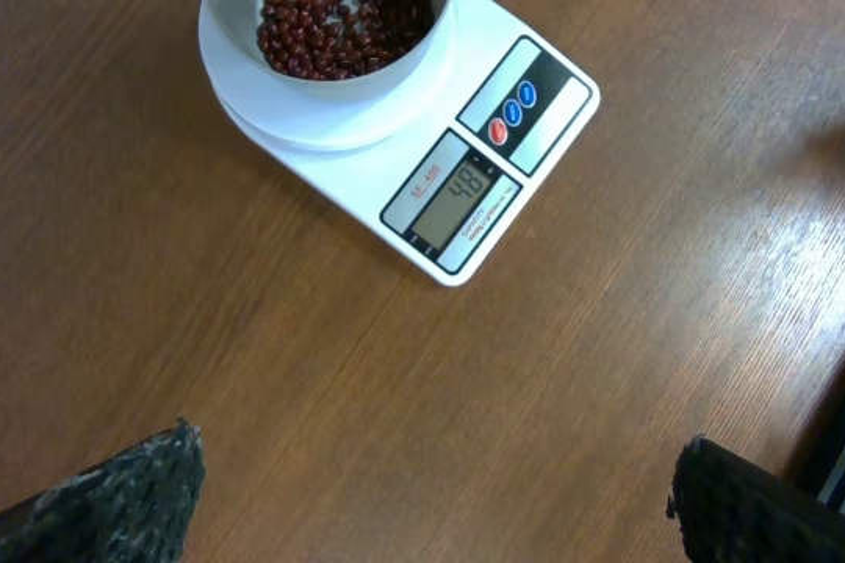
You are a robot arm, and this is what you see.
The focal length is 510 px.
**Say the move that gets the fingers lined up with the red-brown beans at (337, 32). I need it in inches. A rough figure will do. Answer in JSON. Use signs: + is left and up.**
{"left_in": 2, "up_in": 3}

**How far must the jaws travel forward to reach the level of the red-brown beans at (337, 32), in inches? A rough figure will do. Answer in JSON.**
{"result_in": 9}

